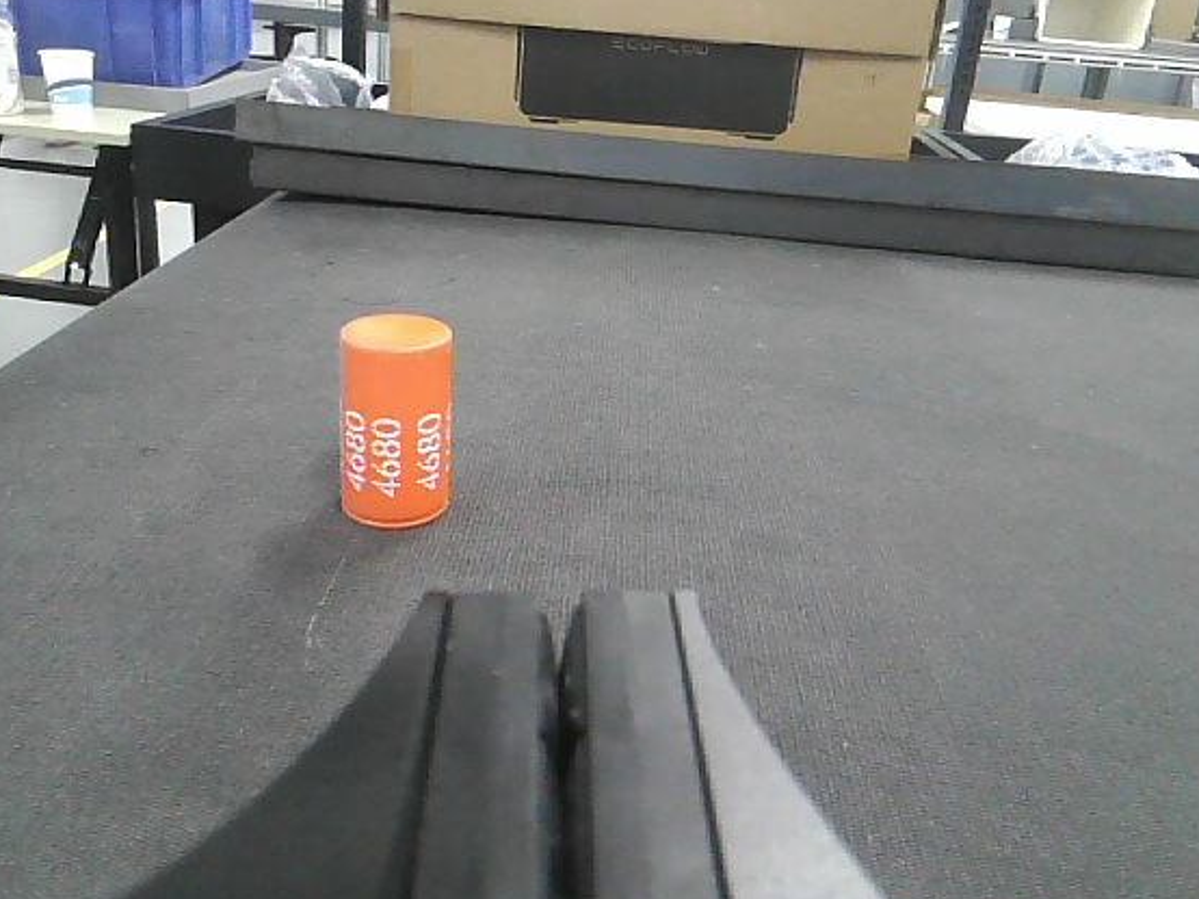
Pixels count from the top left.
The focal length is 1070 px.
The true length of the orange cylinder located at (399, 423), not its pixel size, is 3.5 inches.
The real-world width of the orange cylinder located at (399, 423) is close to 1.7 inches.
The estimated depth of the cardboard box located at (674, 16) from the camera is 35.2 inches.
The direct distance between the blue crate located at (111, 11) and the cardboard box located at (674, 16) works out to 35.9 inches.
